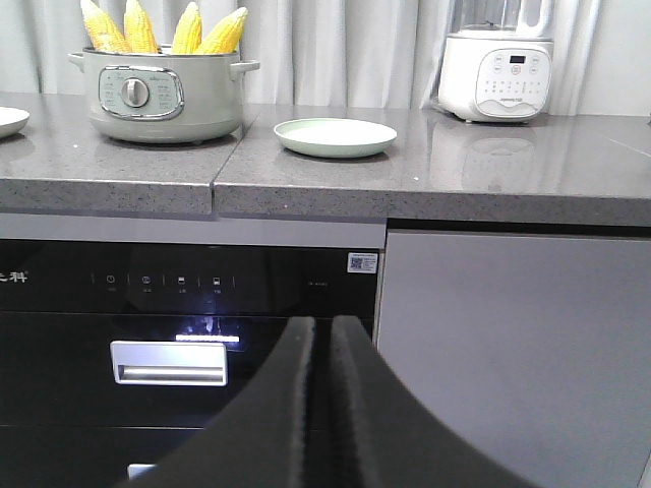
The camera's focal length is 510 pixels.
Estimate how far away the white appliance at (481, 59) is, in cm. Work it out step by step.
True size ~ 21.6 cm
Opposite edges: (443, 59), (550, 61)
Apparent size = sqrt((550 - 443)**2 + (61 - 59)**2) = 107 px
Distance = focal length * true size / apparent size = 510 * 21.6 / 107 = 103.0 cm
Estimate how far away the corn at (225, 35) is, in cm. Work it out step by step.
True size ~ 4.2 cm
Opposite edges: (215, 26), (236, 44)
Apparent size = sqrt((236 - 215)**2 + (44 - 26)**2) = 28 px
Distance = focal length * true size / apparent size = 510 * 4.2 / 28 = 76.5 cm
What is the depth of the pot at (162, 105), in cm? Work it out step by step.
True size ~ 12.9 cm
Opposite edges: (161, 143), (164, 51)
Apparent size = sqrt((164 - 161)**2 + (143 - 51)**2) = 92 px
Distance = focal length * true size / apparent size = 510 * 12.9 / 92 = 71.5 cm
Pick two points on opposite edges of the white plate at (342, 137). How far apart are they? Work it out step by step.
True size ~ 18.1 cm
Opposite edges: (279, 137), (395, 137)
Apparent size = 395 - 279 = 116 px
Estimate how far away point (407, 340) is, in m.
0.76
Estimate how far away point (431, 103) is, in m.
1.27
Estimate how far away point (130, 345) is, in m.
0.73
